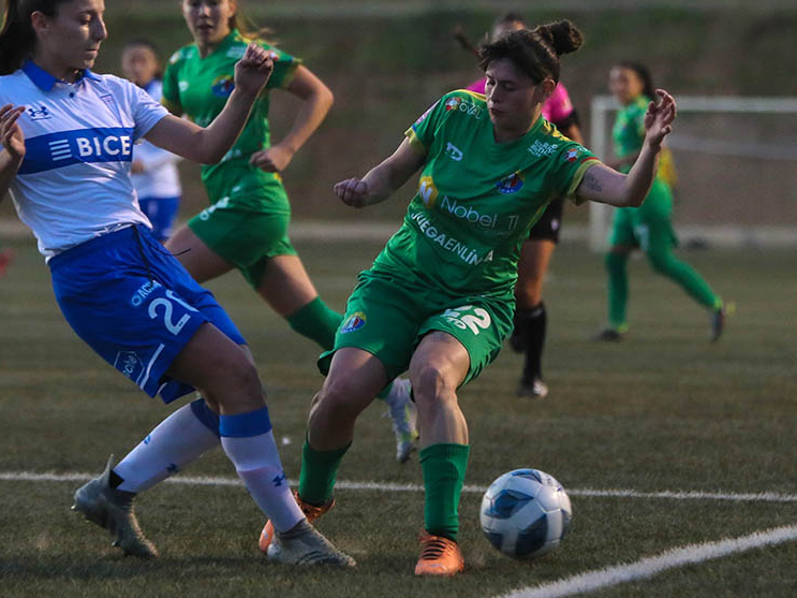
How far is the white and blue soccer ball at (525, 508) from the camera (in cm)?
941.4
